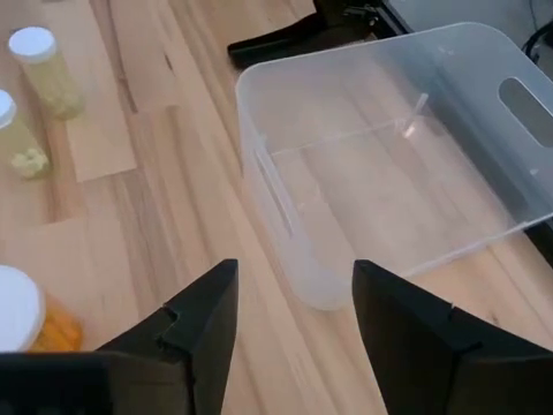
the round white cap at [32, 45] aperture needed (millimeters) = 28
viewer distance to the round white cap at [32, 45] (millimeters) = 232
